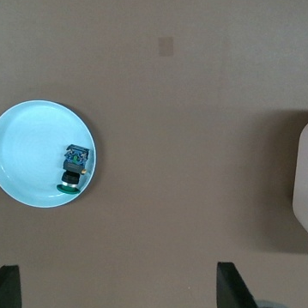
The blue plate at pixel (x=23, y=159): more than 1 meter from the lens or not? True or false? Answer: false
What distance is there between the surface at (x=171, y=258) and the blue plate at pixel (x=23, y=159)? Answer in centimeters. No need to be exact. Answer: 32 centimeters
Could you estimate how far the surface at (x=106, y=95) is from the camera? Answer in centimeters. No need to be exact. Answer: 55 centimeters
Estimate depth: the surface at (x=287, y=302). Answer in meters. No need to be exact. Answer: 0.63 meters
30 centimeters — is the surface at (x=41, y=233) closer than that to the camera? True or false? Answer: false
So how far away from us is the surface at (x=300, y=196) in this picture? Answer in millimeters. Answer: 535 millimeters
